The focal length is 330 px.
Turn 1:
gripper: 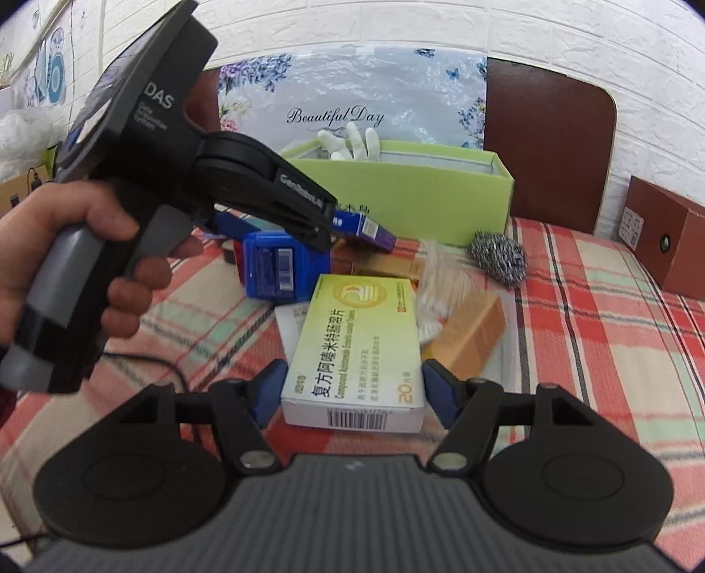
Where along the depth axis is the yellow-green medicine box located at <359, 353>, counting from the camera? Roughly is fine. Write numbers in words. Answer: one hundred forty millimetres
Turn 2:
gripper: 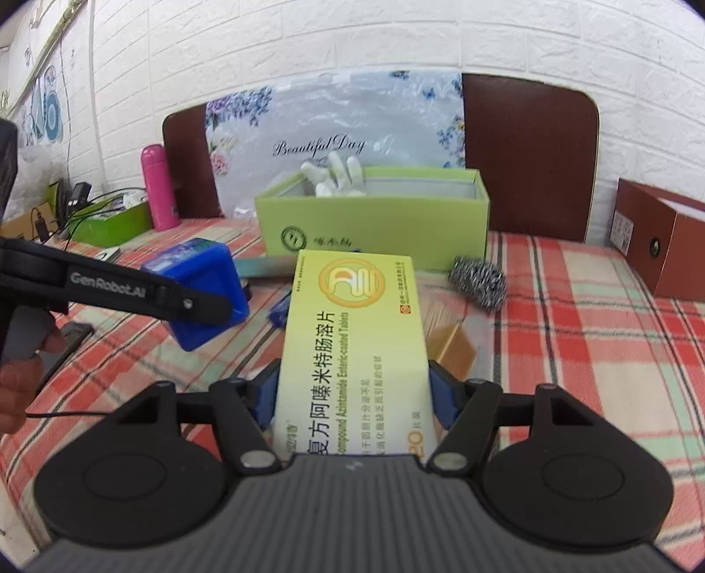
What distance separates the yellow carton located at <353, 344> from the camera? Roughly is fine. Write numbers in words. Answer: one hundred thirty-two millimetres
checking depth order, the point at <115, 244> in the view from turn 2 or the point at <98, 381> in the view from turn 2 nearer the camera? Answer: the point at <98, 381> in the view from turn 2
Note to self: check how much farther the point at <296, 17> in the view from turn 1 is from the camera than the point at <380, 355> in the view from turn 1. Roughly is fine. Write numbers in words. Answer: two hundred eighty-three millimetres
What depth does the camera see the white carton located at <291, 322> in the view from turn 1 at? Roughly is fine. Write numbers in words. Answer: two hundred twenty-five millimetres
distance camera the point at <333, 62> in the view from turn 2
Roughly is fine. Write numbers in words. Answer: four hundred forty-eight millimetres
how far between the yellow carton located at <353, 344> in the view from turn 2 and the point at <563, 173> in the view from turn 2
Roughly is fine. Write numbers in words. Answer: four hundred forty-seven millimetres
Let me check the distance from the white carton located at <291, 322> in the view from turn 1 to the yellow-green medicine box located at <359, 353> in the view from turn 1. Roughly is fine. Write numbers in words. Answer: ninety-seven millimetres
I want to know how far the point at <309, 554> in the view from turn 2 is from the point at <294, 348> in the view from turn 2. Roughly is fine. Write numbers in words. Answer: ninety-seven millimetres
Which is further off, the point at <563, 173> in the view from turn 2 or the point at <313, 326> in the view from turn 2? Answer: the point at <563, 173> in the view from turn 2
